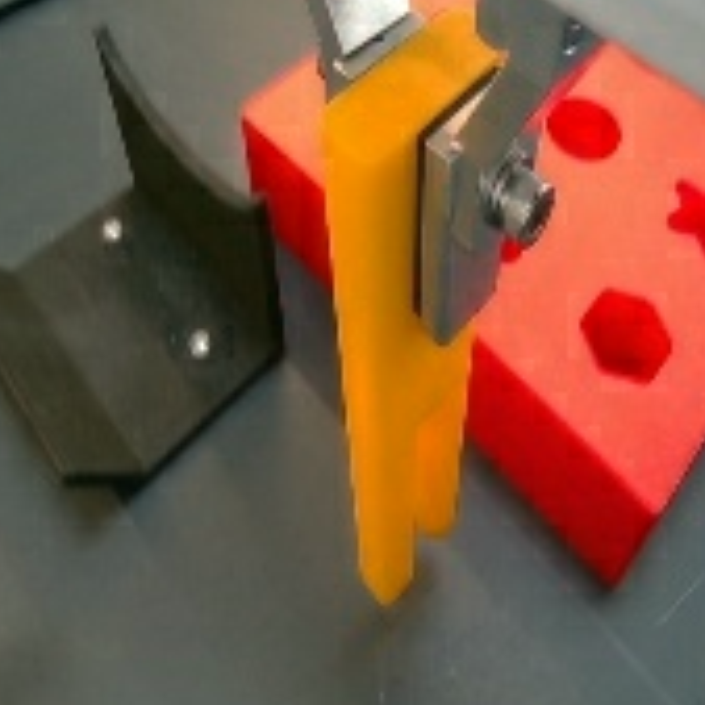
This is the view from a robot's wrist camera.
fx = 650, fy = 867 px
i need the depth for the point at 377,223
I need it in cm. 13
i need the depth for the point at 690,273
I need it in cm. 27
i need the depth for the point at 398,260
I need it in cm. 14
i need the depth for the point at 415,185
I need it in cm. 13
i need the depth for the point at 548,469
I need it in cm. 25
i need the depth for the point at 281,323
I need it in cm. 30
